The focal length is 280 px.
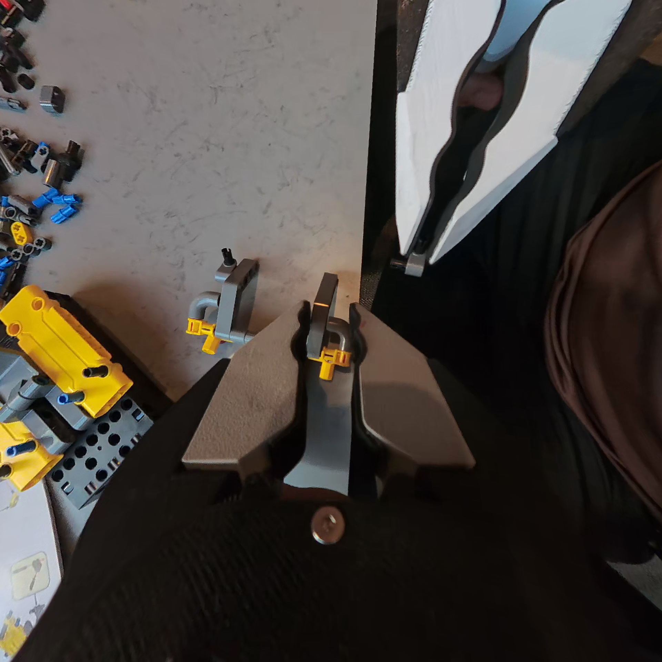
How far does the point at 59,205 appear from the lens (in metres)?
0.18

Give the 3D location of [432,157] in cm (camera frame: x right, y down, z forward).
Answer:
(4.2, -7.2, 11.4)

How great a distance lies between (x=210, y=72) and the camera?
0.587 ft

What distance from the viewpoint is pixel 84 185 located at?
17.7 cm

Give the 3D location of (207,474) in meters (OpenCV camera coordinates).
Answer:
(-0.027, 0.032, 0.062)

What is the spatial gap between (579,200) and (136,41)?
0.37 m

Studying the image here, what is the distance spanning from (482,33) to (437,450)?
0.14 m

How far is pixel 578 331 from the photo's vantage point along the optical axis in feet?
0.75

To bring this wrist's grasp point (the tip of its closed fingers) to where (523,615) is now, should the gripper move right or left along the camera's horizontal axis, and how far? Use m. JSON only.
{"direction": "right", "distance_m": 0.028}

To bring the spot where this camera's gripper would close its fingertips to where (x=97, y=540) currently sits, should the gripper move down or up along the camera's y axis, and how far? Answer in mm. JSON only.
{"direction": "down", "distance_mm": 53}

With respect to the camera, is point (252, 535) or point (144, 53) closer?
point (252, 535)

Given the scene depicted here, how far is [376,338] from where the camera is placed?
0.10 m

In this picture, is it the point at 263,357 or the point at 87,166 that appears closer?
the point at 263,357

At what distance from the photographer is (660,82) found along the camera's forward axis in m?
0.24

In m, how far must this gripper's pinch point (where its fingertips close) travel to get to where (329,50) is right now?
0.17

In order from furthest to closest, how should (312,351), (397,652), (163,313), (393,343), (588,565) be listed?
1. (588,565)
2. (163,313)
3. (312,351)
4. (393,343)
5. (397,652)

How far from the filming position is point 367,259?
6.91 inches

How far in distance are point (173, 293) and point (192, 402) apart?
0.379 ft

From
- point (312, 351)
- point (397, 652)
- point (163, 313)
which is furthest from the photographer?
point (163, 313)

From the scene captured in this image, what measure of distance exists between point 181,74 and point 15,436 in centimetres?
22.8

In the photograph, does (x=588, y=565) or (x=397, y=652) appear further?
(x=588, y=565)

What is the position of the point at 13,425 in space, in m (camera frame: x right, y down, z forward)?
(-0.153, 0.046, 0.134)

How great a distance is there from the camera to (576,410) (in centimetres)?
23.0

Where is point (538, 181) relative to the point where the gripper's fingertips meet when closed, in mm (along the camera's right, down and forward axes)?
(197, -126, 110)

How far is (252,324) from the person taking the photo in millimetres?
166

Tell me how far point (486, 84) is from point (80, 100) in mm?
249

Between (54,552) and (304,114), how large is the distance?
11.51 inches
